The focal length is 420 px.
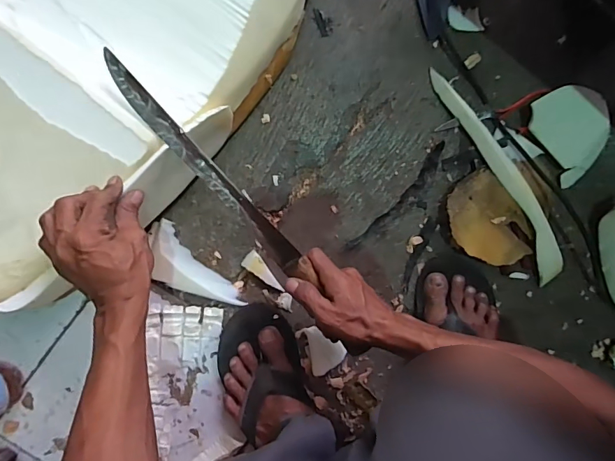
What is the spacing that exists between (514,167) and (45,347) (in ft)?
2.246

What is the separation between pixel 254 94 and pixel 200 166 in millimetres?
135

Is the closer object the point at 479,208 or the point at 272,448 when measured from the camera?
the point at 272,448

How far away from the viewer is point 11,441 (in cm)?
60.8

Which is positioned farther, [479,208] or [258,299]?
[258,299]

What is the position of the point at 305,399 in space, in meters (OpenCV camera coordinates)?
(-0.001, 0.233, 0.584)

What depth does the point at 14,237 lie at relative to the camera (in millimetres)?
494

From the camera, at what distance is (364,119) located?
575 mm

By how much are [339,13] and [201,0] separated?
0.610 ft

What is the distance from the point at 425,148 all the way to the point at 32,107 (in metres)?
0.465

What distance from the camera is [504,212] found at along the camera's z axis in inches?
21.78

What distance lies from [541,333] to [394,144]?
354mm

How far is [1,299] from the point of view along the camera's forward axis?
50.3cm

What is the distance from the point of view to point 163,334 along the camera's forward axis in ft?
1.959

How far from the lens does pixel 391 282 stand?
599 millimetres

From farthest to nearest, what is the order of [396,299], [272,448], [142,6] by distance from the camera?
[396,299] > [142,6] > [272,448]

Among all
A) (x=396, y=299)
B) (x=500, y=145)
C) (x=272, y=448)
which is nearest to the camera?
(x=272, y=448)

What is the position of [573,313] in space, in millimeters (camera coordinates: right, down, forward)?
(397, 124, 605)

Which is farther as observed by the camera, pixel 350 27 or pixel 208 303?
pixel 208 303

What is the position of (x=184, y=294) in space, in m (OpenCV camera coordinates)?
(-0.174, 0.091, 0.614)

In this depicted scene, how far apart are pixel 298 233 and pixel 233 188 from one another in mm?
153

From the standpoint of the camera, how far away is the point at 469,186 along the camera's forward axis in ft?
1.790

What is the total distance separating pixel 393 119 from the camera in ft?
1.880
